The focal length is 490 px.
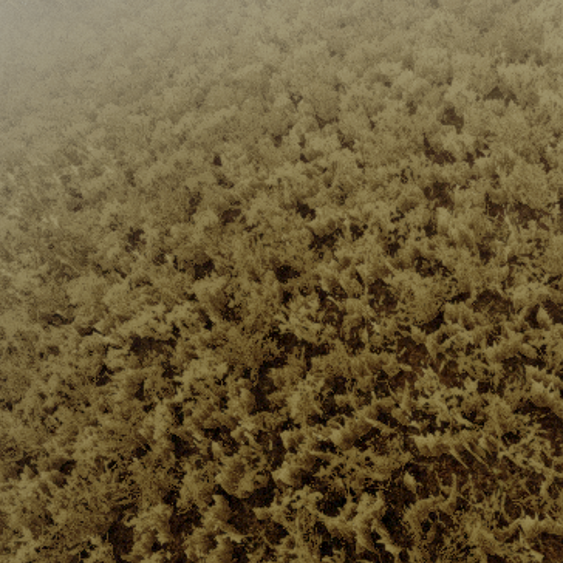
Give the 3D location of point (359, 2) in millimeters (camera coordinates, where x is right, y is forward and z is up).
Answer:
(1624, 9520, 5809)

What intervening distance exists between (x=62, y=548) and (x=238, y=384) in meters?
2.35

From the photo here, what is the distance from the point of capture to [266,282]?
6.34 meters

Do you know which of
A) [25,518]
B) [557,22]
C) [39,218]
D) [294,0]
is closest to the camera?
[25,518]

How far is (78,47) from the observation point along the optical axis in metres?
15.4

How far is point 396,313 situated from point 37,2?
2220 centimetres

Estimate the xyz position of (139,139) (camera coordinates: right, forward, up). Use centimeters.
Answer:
(-281, 968, 284)

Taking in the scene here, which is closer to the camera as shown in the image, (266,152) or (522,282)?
(522,282)

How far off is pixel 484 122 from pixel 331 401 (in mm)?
4281

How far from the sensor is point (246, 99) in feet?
29.8

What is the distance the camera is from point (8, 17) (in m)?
22.2

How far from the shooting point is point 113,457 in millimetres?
5765

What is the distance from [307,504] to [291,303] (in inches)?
83.9

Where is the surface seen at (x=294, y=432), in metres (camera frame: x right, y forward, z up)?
(0.14, 5.20, -1.46)

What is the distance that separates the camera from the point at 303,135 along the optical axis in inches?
329

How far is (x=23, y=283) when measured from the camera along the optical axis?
806 centimetres

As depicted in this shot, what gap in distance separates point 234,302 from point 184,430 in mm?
1528

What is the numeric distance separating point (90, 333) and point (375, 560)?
5.02 m

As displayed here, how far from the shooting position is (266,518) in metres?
5.07

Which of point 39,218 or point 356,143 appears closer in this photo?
point 356,143

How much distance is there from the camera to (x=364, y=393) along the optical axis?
17.5 feet

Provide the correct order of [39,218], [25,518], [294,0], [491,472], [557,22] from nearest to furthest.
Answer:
[491,472] < [25,518] < [557,22] < [39,218] < [294,0]
